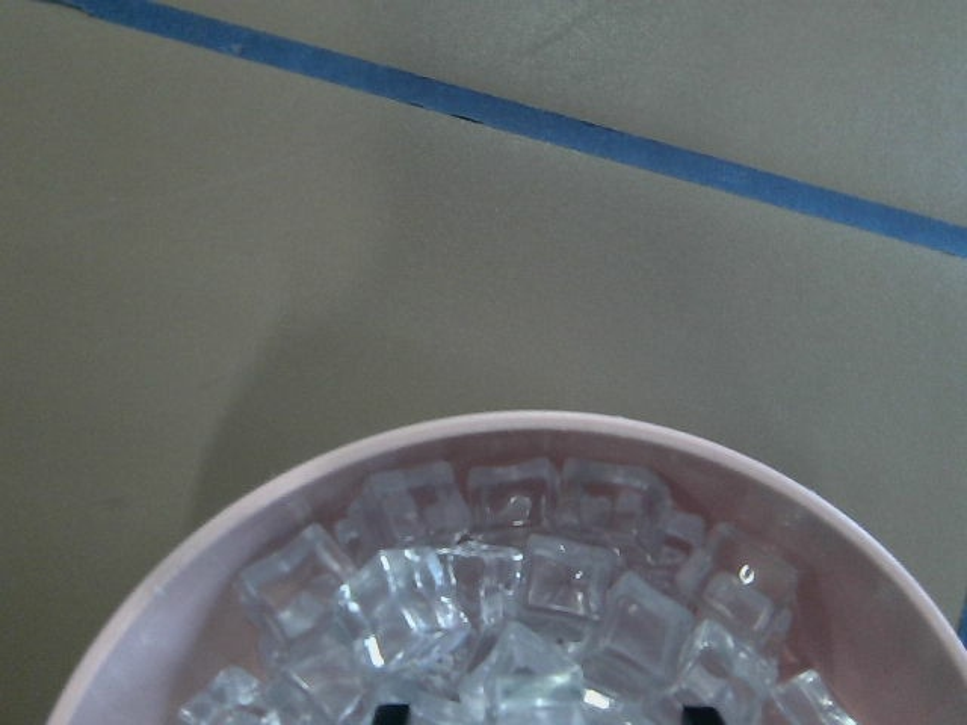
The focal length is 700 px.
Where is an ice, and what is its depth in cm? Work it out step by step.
Position in the image: (287, 589)
Endpoints: (250, 617), (345, 555)
Apparent size = √((345 − 250)² + (617 − 555)²) = 113 px
Physical size ≈ 2.9 cm
Distance from the camera = focal length × physical size ÷ apparent size = 700 × 2.9 ÷ 113 = 18.0 cm
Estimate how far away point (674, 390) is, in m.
0.235
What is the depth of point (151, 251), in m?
0.227
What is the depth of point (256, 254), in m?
0.228
